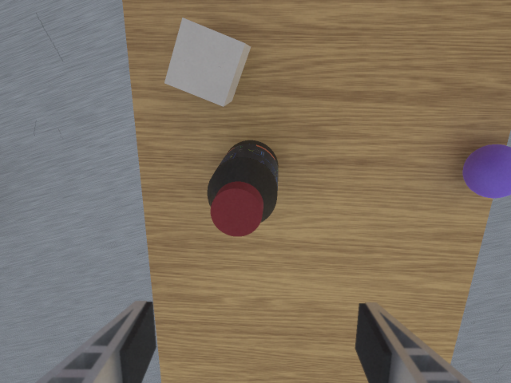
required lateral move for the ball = right
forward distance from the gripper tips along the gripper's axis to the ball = 6.0in
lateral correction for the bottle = left 0.3in
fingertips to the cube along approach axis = 6.0in
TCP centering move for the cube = left 1.3in, then up 3.4in
